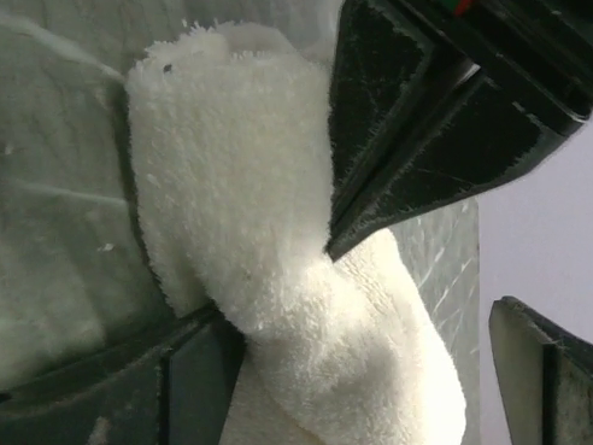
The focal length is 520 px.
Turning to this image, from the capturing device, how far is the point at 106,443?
0.276 feet

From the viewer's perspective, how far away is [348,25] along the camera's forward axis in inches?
4.31

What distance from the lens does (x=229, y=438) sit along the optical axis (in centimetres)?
15.1

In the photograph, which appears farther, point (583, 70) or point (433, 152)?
point (433, 152)

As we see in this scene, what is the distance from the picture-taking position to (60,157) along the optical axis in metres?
0.118

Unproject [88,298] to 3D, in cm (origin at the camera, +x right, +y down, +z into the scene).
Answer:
(-4.6, 1.7, 12.5)

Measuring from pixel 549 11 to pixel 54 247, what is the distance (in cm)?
10.6

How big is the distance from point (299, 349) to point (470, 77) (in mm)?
79

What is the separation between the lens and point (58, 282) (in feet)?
0.387

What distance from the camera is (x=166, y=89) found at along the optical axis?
0.122 meters

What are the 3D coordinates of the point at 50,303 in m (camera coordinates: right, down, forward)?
(-0.050, 0.017, 0.117)

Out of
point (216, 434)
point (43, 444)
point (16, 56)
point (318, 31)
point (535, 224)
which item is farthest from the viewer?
point (535, 224)

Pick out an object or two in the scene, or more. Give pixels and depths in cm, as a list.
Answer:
- cream-white towel [272,280]: 12.9 cm

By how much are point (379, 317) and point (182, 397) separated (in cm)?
6.9

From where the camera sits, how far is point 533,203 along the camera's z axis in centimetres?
54.6

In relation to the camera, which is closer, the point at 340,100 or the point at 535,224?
the point at 340,100

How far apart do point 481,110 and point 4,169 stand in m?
0.092

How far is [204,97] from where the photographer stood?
12.0 cm
